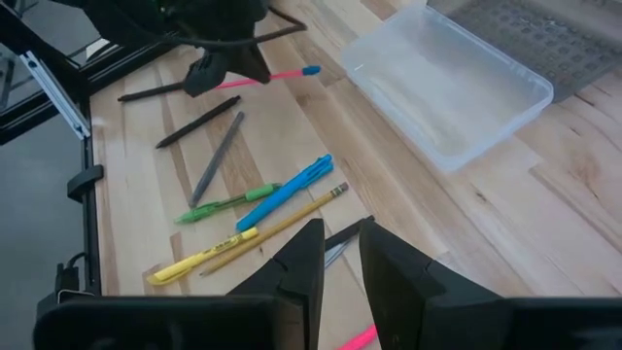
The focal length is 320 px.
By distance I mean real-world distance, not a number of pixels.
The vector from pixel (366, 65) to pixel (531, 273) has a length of 30.8 centimeters.
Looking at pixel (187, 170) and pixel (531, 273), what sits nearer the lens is pixel (531, 273).
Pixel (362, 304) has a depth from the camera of 29.3 centimeters.
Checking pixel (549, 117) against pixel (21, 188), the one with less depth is pixel (549, 117).
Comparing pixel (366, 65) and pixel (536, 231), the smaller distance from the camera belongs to pixel (536, 231).
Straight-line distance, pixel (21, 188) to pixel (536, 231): 71.9 centimeters.
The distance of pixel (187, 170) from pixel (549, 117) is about 43.8 centimeters.
